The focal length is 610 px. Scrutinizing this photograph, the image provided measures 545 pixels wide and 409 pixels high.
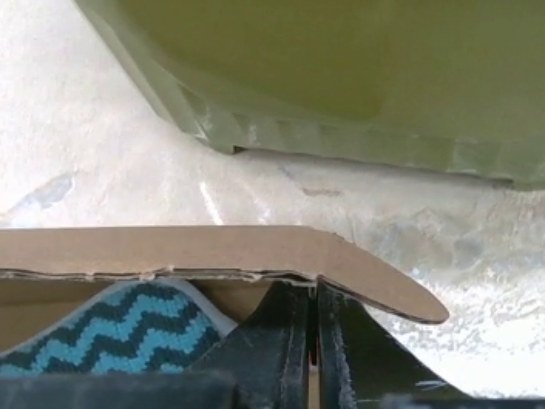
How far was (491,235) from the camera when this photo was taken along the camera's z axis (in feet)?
0.848

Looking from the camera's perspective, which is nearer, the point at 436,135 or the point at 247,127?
the point at 436,135

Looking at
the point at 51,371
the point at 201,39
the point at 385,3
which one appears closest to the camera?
the point at 385,3

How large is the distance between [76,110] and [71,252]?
222 millimetres

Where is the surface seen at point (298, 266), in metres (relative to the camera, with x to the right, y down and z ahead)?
(0.005, 0.011, 0.106)

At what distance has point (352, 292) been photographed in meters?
0.114

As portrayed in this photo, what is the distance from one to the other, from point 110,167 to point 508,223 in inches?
7.44

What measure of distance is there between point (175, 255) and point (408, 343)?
16.1 centimetres

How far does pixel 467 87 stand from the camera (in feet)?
0.590

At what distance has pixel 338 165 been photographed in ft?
0.930

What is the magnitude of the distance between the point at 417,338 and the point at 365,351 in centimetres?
16.6

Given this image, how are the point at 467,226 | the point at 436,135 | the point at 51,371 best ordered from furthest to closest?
the point at 467,226, the point at 51,371, the point at 436,135

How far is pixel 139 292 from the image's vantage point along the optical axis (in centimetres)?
24.0

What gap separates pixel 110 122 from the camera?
31.4 cm

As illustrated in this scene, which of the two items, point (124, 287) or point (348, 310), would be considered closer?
point (348, 310)

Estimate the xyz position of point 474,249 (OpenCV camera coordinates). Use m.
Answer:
(0.088, 0.019, 0.257)

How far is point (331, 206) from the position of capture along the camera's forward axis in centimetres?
27.6

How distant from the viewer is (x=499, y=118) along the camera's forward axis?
0.192m

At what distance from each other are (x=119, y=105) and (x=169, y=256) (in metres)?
0.224

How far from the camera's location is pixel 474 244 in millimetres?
258

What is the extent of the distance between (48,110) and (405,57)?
21.5 cm

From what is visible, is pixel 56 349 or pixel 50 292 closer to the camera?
pixel 56 349

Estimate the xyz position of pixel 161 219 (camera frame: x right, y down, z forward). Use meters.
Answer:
(-0.051, 0.007, 0.287)
